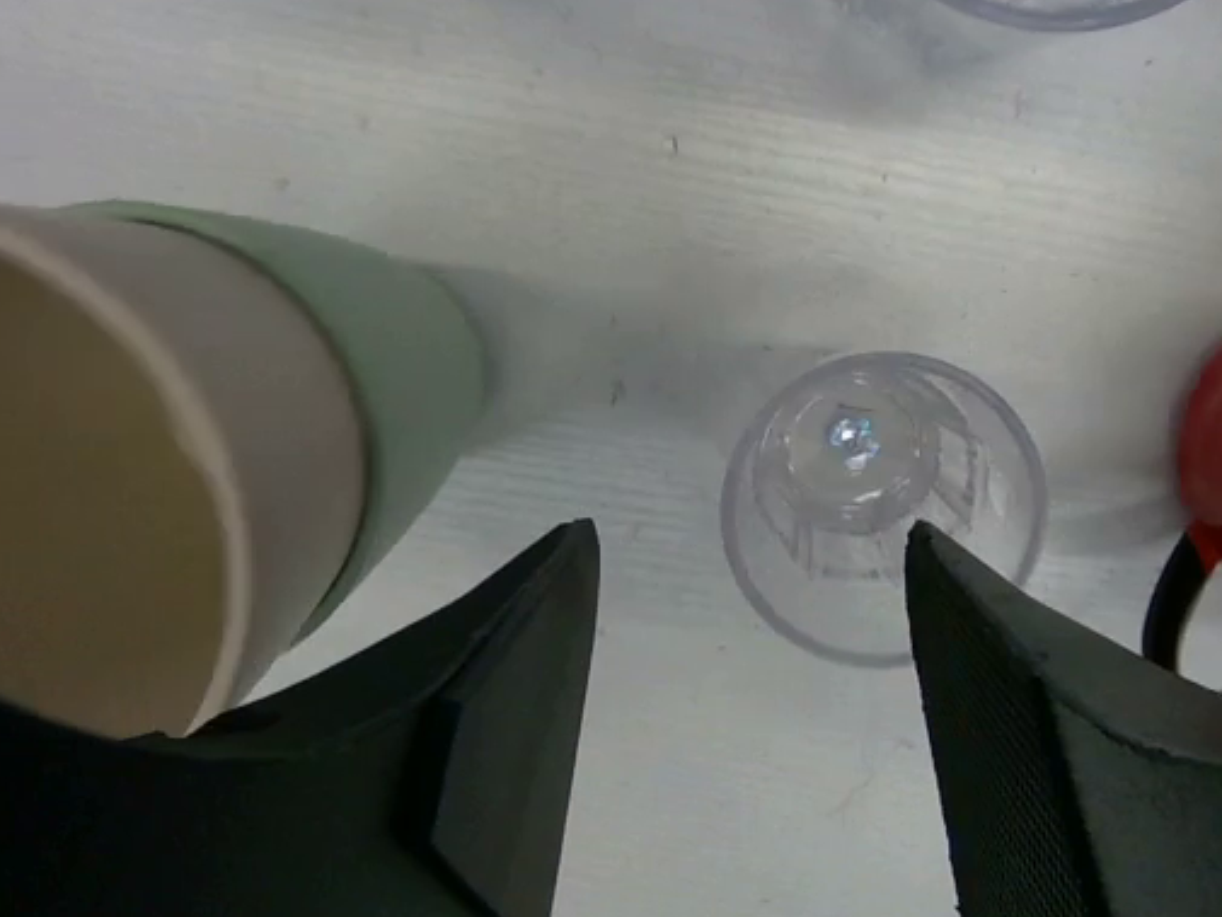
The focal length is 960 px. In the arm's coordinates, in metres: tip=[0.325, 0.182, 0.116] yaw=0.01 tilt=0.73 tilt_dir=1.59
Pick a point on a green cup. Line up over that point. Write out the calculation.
Green cup: at (405, 342)
Going straight down, the gripper lands at: (755, 415)
Gap right in the image ~ -0.063 m
Gap up in the image ~ 0.026 m
Image right, in the arm's axes = (cos(yaw), sin(yaw)) = (cos(0.01), sin(0.01)) = (1.000, 0.010)
Image up, in the arm's axes = (-sin(yaw), cos(yaw)) = (-0.010, 1.000)
Move = gap right * image right + gap up * image up = -0.063 * (1.000, 0.010) + 0.026 * (-0.010, 1.000) = (-0.063, 0.025) m
New position = tip + move = (0.325, 0.182) + (-0.063, 0.025) = (0.262, 0.207) m
Length of the move = sqrt((-0.063)**2 + 0.025**2) = 0.068 m
Lined up before moving (within 0.02 m)? 0.068 >= 0.02, so no
